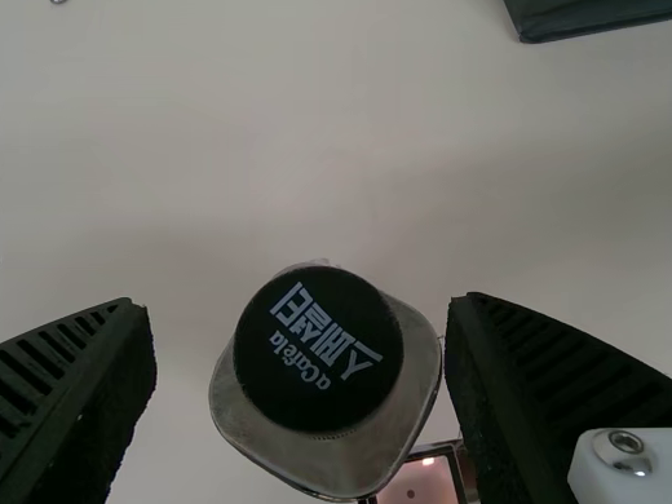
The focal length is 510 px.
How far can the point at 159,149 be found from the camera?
32.7 centimetres

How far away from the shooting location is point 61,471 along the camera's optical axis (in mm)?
75

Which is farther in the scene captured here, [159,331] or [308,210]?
[308,210]

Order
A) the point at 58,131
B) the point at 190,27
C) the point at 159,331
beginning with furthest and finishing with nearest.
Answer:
1. the point at 190,27
2. the point at 58,131
3. the point at 159,331

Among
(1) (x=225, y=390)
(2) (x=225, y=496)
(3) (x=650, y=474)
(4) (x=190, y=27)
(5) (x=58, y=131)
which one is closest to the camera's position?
(3) (x=650, y=474)

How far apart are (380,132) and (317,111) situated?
4.4 cm

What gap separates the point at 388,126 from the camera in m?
0.329

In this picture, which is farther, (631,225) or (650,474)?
(631,225)

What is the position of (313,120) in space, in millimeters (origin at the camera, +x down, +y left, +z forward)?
(-86, 15, 332)

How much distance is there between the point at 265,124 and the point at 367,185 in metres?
0.080

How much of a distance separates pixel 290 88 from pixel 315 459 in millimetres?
268

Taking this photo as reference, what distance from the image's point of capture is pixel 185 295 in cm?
29.2

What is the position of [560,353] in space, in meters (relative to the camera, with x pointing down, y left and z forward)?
(0.019, -0.042, 0.095)

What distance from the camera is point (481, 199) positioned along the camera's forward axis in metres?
0.309

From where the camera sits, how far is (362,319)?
4.47 inches

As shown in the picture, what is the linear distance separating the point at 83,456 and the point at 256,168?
253mm

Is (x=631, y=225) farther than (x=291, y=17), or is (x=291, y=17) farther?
(x=291, y=17)

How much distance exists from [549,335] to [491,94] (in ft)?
0.889

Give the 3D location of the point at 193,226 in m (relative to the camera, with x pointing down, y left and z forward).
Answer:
(-0.015, 0.087, 0.307)

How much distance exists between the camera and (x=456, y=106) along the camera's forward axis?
33.3 centimetres

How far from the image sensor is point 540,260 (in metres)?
0.295

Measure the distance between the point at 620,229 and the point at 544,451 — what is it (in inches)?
10.63

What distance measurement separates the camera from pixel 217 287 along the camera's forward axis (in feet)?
0.964
